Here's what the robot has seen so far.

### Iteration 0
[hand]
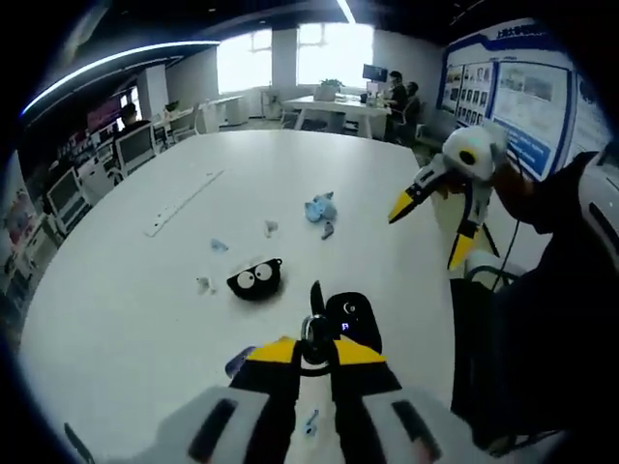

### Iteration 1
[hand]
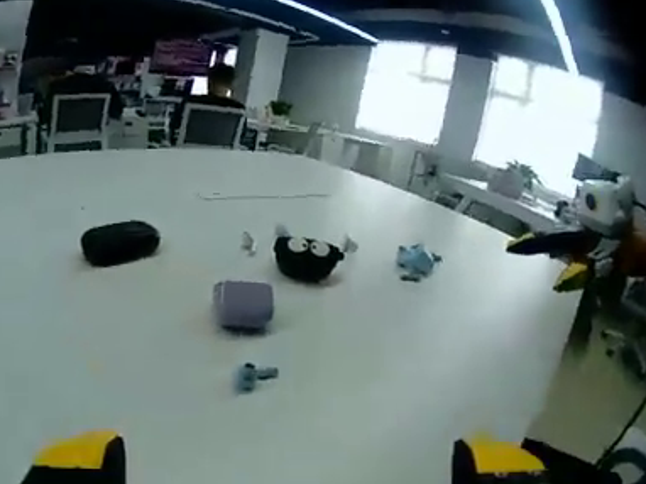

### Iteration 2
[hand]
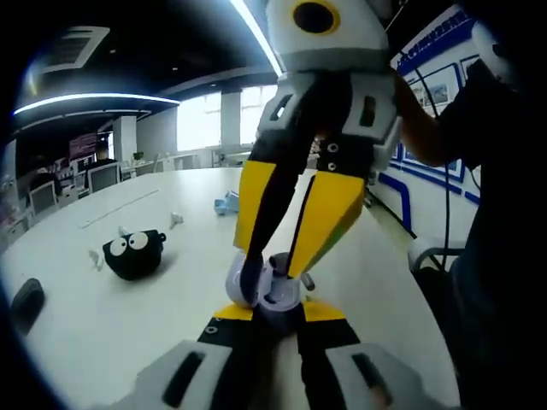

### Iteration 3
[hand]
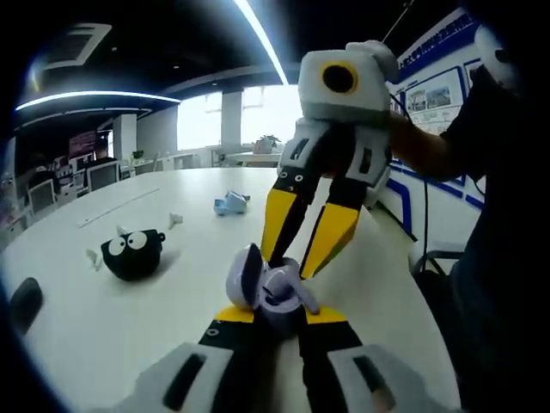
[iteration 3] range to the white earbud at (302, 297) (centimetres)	8.6
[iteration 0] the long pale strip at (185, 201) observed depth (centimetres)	41.8
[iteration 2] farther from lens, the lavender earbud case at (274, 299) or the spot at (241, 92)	spot at (241, 92)
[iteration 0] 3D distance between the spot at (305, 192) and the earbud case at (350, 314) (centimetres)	29.2
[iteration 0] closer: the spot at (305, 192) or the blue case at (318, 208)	blue case at (318, 208)
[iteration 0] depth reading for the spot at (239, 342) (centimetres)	21.3
